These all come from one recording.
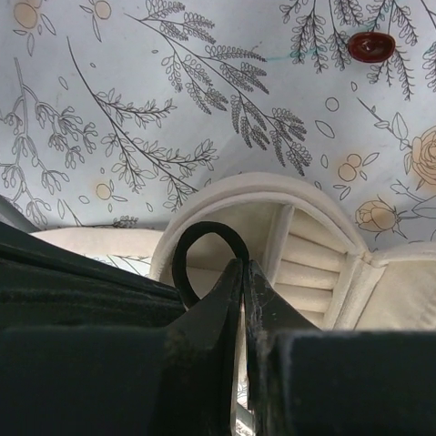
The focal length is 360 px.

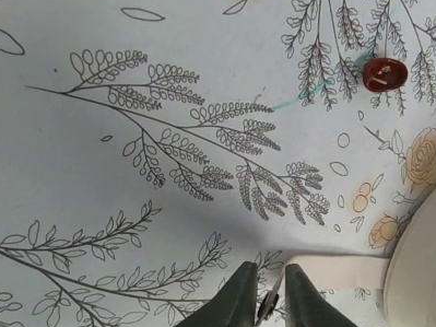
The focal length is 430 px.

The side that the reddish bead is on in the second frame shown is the right.
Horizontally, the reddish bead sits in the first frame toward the right.
